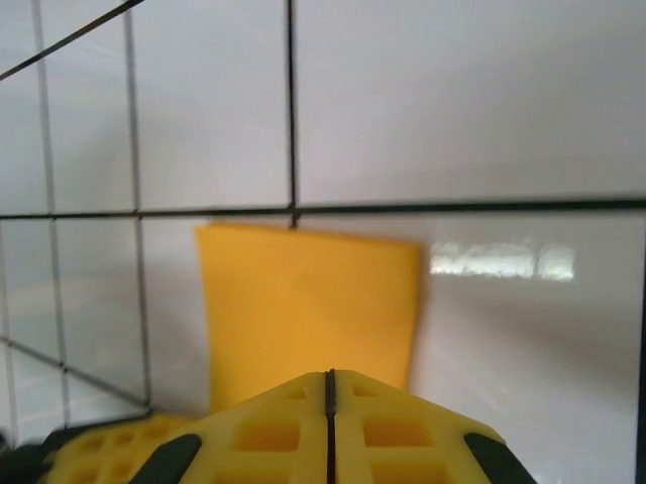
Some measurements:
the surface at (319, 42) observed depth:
129mm
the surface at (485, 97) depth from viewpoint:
102mm
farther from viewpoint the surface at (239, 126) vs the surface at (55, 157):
the surface at (55, 157)
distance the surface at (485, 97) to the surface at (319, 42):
58mm
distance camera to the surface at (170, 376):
193mm
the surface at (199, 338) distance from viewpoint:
177mm
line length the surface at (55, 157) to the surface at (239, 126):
163mm
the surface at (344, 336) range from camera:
133mm
